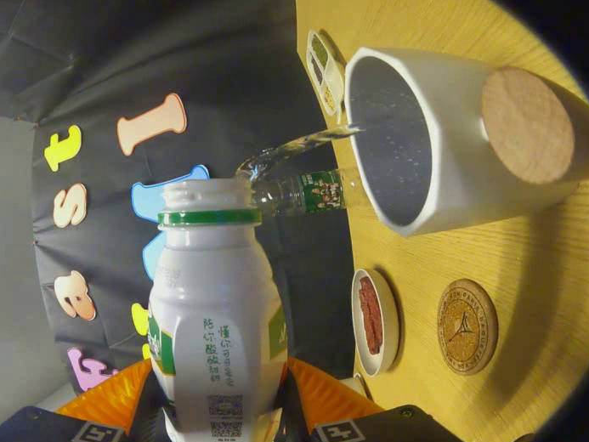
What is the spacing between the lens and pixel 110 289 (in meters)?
0.80

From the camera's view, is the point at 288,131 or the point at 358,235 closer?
the point at 358,235

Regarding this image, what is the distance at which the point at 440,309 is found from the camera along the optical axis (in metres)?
0.26

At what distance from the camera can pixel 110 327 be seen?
79.1cm

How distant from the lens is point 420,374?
0.28 m

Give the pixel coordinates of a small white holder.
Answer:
[323,71]

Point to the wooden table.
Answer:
(557, 271)

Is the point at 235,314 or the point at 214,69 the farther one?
the point at 214,69

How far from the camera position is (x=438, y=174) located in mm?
74

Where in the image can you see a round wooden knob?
[527,138]

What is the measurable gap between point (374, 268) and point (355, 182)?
190 millimetres

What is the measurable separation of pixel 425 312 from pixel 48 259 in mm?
1307

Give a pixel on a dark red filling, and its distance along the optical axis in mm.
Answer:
(374, 322), 418 mm

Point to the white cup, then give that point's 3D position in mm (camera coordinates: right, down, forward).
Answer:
(438, 144), at (43, -26, 70)

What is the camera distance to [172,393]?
3.09 inches

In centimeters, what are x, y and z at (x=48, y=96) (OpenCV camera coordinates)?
(-88.2, -61.1, 65.2)

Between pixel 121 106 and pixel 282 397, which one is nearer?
pixel 282 397

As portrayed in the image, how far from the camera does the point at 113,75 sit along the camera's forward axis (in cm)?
70.1

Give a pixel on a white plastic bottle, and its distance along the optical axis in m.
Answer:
[217,331], 0.081 m

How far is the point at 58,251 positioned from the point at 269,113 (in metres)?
1.01

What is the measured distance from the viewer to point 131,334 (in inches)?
30.87

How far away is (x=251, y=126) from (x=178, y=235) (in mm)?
761

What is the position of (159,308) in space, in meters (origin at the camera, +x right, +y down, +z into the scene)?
(-0.045, 0.034, 0.083)
